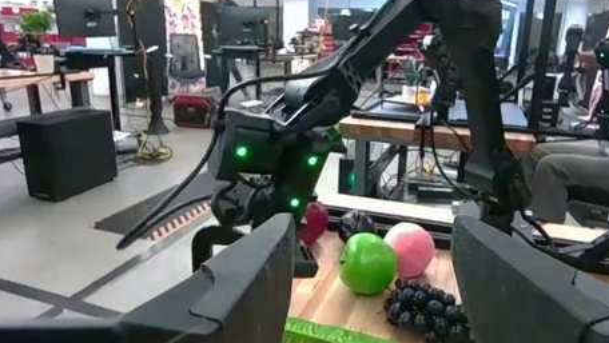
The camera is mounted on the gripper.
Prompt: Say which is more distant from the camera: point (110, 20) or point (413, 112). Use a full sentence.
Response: As for point (110, 20) and point (413, 112), the farther away is point (110, 20).

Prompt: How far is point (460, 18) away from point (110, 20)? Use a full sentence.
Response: The vector from point (460, 18) to point (110, 20) has a length of 14.1 feet.

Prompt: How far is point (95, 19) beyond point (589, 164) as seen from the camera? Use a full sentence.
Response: How much farther point (95, 19) is than point (589, 164) from the camera: 7.8 feet.

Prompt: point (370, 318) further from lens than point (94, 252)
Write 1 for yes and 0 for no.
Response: 0

